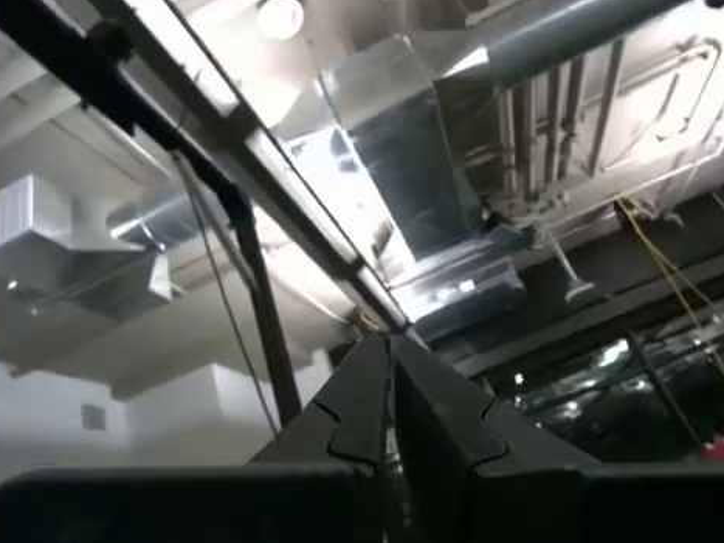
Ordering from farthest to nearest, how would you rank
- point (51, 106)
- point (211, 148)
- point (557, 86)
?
point (557, 86), point (51, 106), point (211, 148)

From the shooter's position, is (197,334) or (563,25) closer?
(563,25)

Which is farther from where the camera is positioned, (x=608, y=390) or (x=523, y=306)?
(x=523, y=306)

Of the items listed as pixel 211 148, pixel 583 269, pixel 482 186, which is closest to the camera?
pixel 211 148

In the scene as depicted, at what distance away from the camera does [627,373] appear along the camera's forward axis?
4.556 m

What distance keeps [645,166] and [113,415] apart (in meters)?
4.931

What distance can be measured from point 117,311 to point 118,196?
71.7cm

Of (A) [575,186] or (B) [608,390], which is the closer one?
(A) [575,186]

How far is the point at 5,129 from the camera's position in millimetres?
2096

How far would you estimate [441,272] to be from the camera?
433.1cm

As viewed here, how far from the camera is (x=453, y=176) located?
110.20 inches

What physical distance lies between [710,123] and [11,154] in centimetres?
464.4

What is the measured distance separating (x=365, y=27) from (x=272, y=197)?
1035 mm

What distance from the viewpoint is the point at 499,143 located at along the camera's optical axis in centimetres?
332.8

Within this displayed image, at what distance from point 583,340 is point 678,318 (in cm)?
81.6

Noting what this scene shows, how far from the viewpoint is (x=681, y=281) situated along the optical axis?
4637 millimetres

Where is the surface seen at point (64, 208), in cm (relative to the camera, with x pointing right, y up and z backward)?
(-142.8, 30.2, -236.8)

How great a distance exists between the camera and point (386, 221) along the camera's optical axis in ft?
10.347

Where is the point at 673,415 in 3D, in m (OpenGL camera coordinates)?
(2.633, -1.211, -4.285)

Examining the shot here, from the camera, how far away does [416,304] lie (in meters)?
4.658

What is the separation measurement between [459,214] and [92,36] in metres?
2.693

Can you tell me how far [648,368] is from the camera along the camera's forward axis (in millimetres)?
4497

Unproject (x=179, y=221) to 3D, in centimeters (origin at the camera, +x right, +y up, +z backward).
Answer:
(-88.2, 24.4, -240.5)
